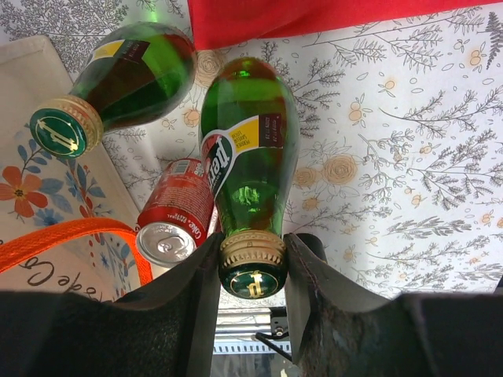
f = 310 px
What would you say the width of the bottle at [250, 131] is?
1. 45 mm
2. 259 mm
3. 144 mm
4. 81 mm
1.
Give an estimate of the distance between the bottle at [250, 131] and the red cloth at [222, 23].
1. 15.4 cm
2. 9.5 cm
1.
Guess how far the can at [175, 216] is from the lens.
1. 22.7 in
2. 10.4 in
2.
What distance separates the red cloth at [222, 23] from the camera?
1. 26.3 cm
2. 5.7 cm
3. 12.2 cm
1.
